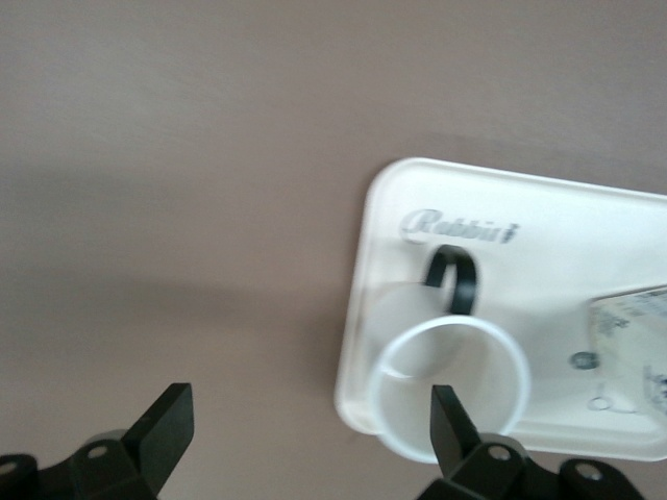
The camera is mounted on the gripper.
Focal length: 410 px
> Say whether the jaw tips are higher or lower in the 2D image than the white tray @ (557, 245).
Lower
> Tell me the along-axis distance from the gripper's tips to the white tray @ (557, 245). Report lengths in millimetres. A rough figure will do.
148 millimeters
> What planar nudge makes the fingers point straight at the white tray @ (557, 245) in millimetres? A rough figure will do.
Right by 178 millimeters, up by 56 millimeters
